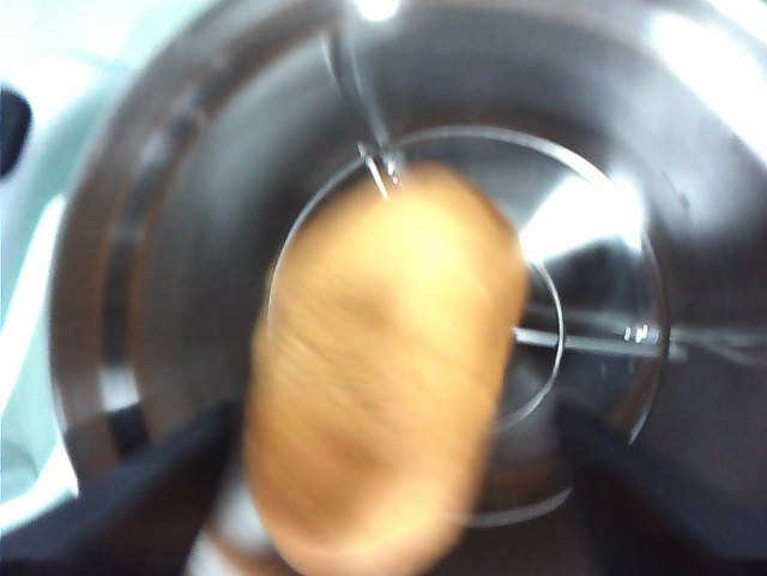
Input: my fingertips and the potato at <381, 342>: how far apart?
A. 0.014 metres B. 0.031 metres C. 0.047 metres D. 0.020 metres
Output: B. 0.031 metres
